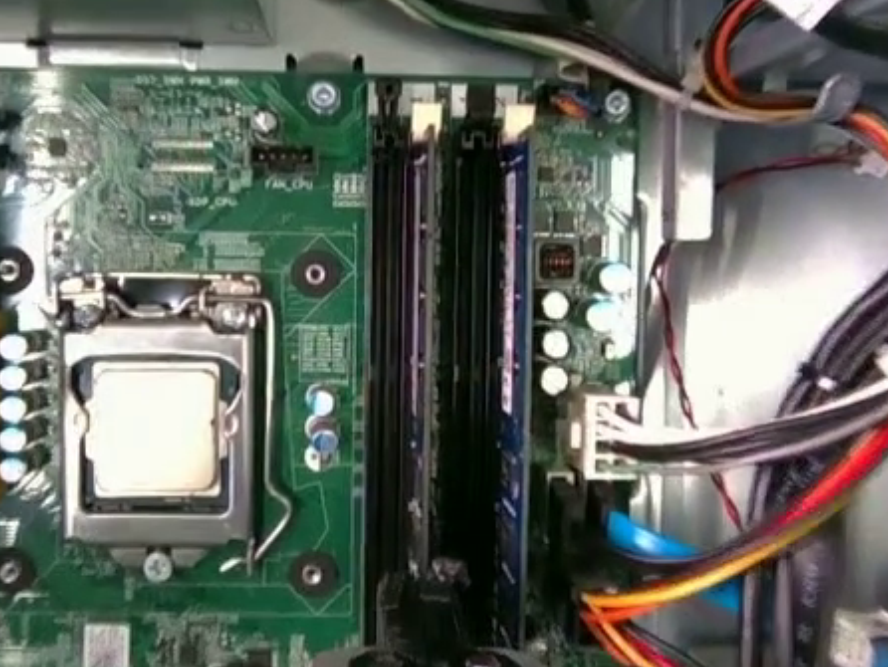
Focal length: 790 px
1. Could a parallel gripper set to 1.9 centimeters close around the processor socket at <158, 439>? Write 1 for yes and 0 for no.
0
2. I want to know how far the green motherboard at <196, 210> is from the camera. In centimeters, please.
19.4 centimeters.
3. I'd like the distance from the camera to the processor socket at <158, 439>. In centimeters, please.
19.0 centimeters.
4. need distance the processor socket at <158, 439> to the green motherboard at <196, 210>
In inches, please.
2.2 inches.
